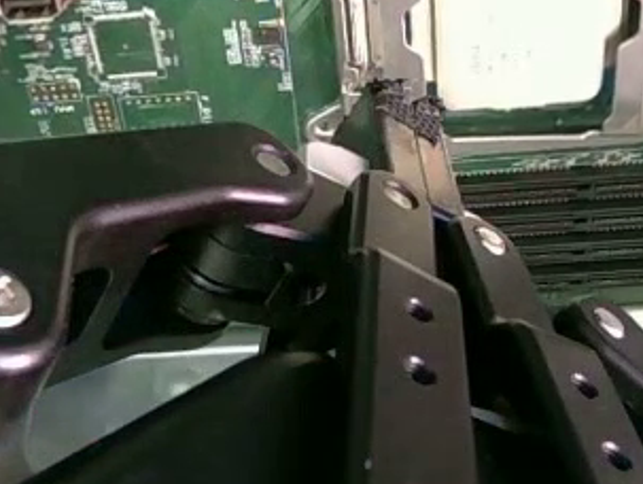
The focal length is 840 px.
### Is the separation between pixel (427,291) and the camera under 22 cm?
yes

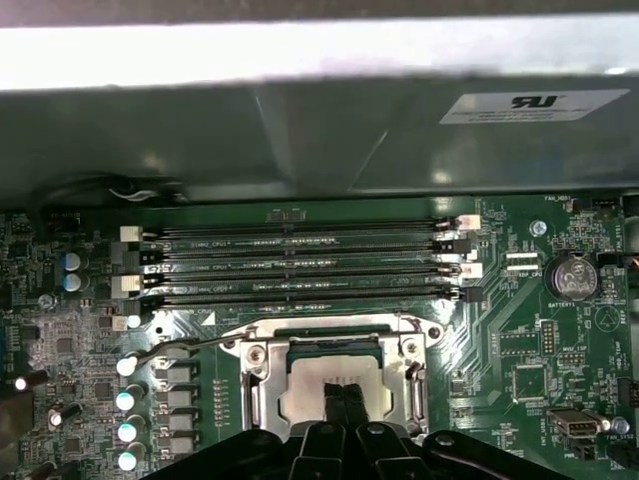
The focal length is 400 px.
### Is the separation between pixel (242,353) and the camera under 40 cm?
yes

